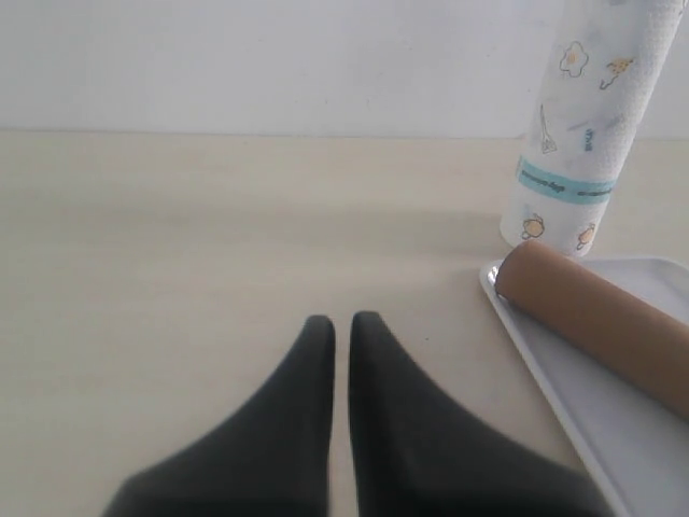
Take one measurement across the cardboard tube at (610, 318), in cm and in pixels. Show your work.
Real span ≈ 4.6 cm
Endpoints: (588, 352), (627, 293)
Span in pixels = √((627 - 588)² + (352 - 293)²) = 71 px
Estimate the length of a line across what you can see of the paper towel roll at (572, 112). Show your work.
Real span ≈ 7.8 cm
Endpoints: (538, 99), (633, 135)
Span in pixels = √((633 - 538)² + (135 - 99)²) = 102 px
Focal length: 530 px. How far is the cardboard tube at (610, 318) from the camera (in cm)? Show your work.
Depth = focal length × real span / span in pixels = 530 × 4.6 / 71 = 34.3 cm
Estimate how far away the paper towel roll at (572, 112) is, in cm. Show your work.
Depth = focal length × real span / span in pixels = 530 × 7.8 / 102 = 40.5 cm
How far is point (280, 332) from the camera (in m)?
0.365
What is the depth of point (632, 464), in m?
0.294
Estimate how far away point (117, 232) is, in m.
0.458
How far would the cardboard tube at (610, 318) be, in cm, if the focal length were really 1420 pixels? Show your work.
Depth = focal length × real span / span in pixels = 1420 × 4.6 / 71 = 92.0 cm
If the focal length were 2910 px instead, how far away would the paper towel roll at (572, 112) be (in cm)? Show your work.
Depth = focal length × real span / span in pixels = 2910 × 7.8 / 102 = 222.5 cm
